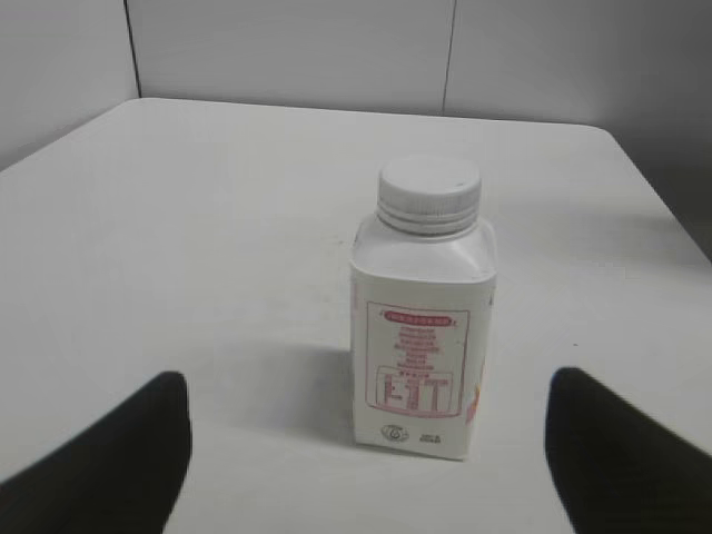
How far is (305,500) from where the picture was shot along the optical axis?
0.731ft

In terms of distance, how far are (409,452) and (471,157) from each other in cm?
37.3

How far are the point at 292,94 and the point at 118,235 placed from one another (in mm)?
343

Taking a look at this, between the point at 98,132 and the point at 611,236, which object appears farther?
the point at 98,132

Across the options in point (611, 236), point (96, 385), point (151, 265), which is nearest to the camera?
point (96, 385)

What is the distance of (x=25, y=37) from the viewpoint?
52.2 cm

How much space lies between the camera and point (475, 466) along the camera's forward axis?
0.239 m

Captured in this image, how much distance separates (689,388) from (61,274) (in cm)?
37.4

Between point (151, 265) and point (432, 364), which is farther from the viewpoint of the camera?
point (151, 265)

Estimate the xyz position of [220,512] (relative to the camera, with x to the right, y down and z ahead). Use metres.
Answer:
(-0.053, 0.104, 0.217)

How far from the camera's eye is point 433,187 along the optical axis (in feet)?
0.643

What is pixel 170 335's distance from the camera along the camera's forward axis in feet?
1.011

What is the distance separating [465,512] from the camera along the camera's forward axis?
220 mm

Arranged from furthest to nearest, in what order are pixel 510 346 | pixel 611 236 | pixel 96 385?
pixel 611 236 → pixel 510 346 → pixel 96 385

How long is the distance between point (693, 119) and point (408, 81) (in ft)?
1.062

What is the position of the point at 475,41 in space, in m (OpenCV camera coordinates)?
(0.134, -0.233, 0.619)

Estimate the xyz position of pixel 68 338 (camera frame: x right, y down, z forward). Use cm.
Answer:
(-15.8, 4.9, 30.4)

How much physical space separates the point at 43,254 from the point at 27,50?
26.5 cm

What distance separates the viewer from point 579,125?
64.7 centimetres

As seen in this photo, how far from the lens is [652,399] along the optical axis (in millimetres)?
277

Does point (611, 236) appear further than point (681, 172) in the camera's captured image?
No

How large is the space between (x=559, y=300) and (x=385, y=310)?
0.182 m

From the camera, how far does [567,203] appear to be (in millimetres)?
470
